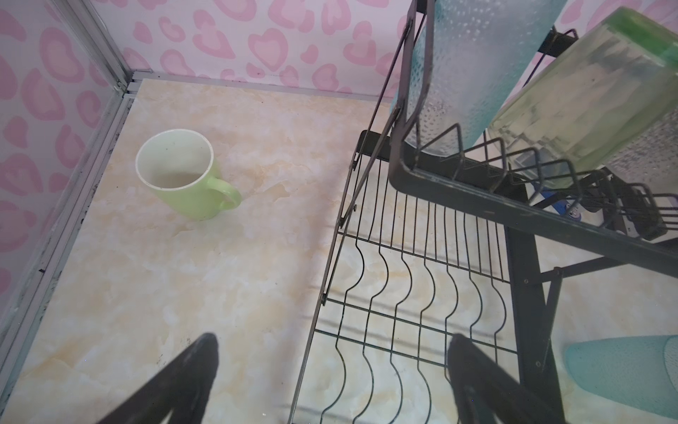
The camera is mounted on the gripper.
the pale-green handled mug offset from gripper (L/R) - Left 8 inches
remaining stroke from the fingertips to the pale-green handled mug - 10 inches
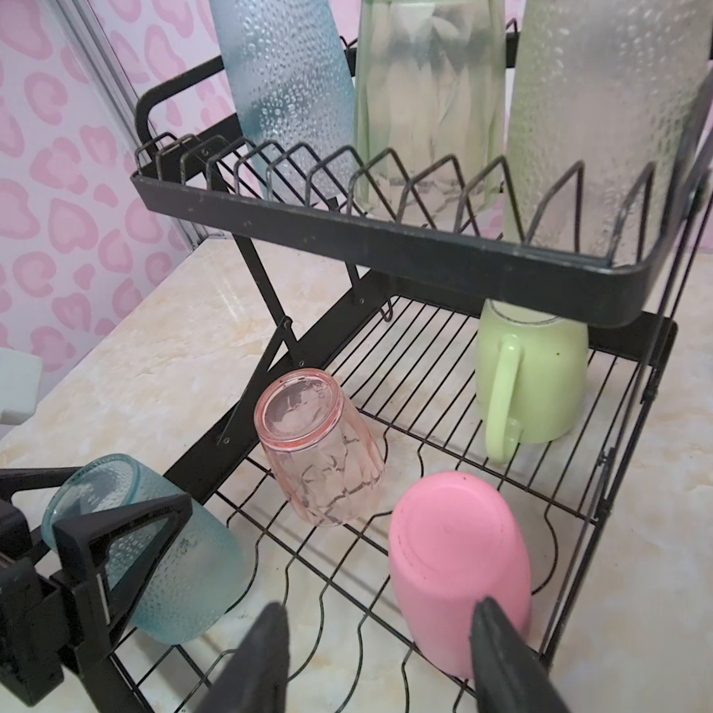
the green cup at [533, 346] offset from gripper (L/R) - Right 4 inches
remaining stroke from the fingertips to the solid pink cup at [457, 550] - 3 inches
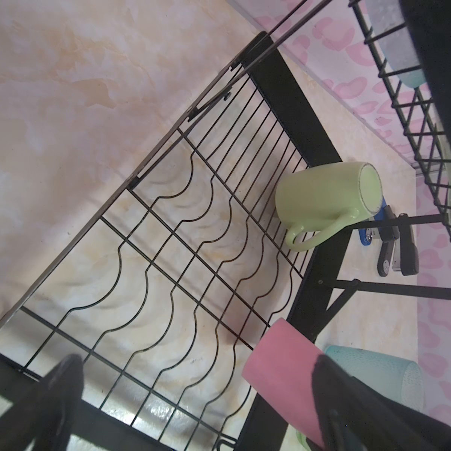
the pale-green mug offset from gripper (L/R) - Right 6 inches
remaining stroke from the fingertips to the pale-green mug - 9 inches
